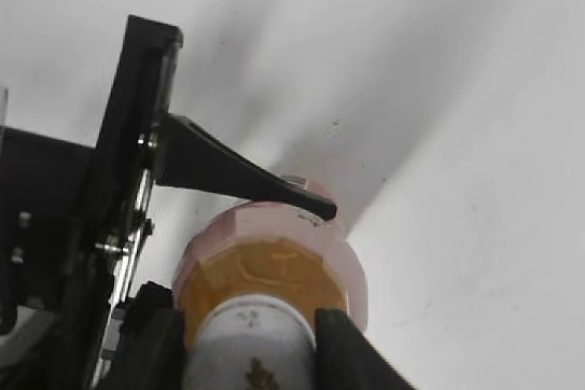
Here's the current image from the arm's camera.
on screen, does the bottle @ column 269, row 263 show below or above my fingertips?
above
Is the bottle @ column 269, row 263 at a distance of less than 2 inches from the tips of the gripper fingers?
yes
